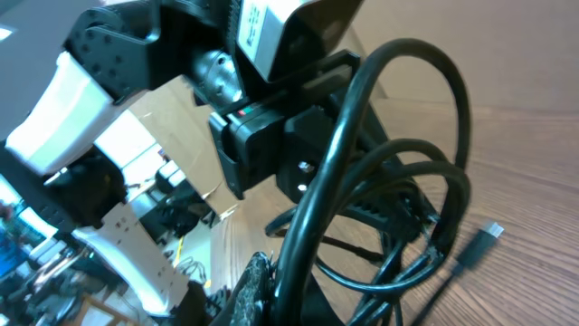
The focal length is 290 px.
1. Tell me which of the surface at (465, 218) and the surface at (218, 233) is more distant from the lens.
The surface at (218, 233)
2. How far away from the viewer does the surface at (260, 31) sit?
12.3 cm
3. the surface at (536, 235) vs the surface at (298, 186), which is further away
The surface at (536, 235)
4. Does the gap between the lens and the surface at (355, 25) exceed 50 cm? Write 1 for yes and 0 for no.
1
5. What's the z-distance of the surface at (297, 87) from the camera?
15.5 cm
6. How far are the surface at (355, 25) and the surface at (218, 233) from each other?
82.1 cm
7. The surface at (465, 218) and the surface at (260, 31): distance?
48.8 cm
